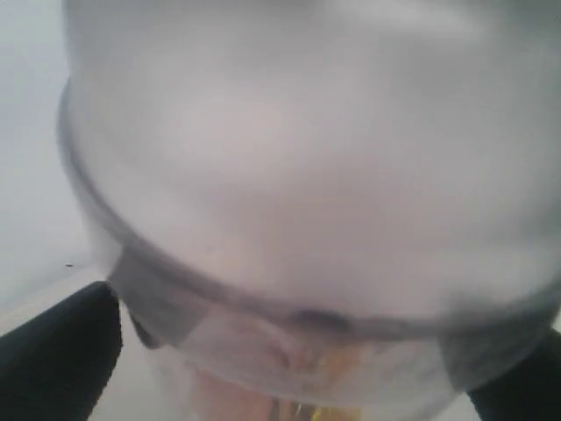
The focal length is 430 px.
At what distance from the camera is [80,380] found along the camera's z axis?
9.1 centimetres

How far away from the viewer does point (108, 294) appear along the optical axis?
0.105 m

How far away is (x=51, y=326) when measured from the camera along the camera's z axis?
3.51 inches

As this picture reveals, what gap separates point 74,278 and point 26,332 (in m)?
0.122

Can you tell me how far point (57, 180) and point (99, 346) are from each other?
175 millimetres

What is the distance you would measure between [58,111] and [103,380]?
0.779ft

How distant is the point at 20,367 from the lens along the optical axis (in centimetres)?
7.4

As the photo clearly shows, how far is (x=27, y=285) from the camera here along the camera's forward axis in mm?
196

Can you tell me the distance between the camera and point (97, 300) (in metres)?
0.102

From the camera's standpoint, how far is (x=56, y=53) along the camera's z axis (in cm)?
34.4

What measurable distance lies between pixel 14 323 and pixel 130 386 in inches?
2.29

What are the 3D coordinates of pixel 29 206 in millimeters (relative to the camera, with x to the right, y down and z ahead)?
(-132, 8, 230)

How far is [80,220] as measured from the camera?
0.226 m

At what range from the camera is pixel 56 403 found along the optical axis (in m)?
0.082

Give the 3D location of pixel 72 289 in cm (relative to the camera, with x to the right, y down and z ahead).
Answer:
(-9.3, 4.4, 19.5)

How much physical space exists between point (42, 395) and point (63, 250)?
0.487 feet

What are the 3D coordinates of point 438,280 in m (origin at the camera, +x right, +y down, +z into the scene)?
(0.082, 0.046, 0.224)
